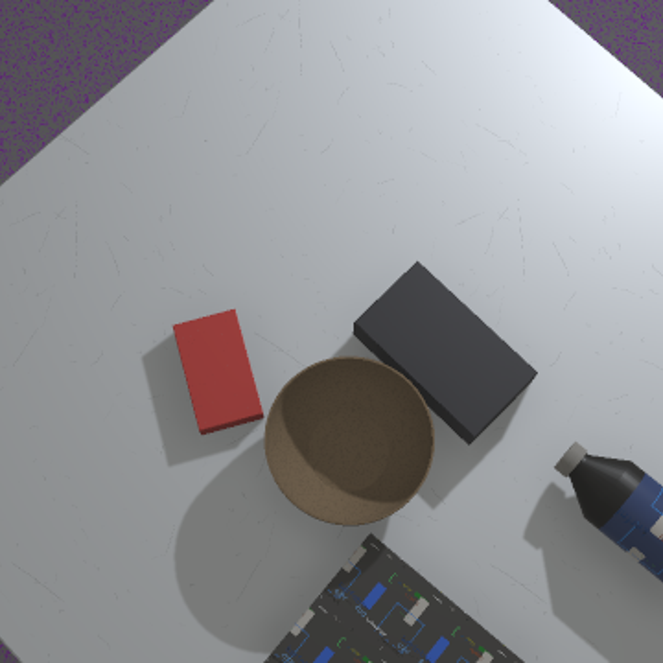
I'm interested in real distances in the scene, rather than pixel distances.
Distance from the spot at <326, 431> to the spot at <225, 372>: 0.105 metres
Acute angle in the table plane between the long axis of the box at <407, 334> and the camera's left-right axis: 45°
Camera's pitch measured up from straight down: 15°
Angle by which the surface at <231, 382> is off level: 0°
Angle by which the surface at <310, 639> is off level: 0°
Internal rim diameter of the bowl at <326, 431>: 0.140 metres
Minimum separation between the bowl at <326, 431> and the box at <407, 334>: 0.010 metres
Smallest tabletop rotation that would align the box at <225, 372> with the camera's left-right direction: 74°
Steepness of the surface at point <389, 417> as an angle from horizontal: 42°
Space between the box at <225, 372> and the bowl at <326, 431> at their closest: 0.018 metres
